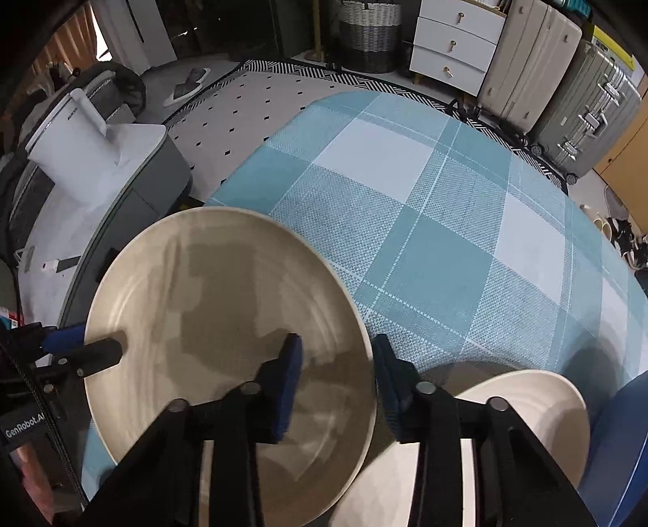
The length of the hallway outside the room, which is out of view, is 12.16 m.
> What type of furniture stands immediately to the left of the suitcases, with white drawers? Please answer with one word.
Cabinet
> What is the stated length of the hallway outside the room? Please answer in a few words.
It is 12.16 m.
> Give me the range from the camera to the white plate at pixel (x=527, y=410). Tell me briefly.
Roughly 11.2 centimeters from the viewpoint.
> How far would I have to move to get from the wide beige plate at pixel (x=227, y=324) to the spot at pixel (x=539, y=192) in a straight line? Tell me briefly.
~27.9 centimeters
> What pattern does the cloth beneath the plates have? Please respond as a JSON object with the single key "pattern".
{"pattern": "checked"}
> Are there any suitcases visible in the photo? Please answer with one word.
Yes
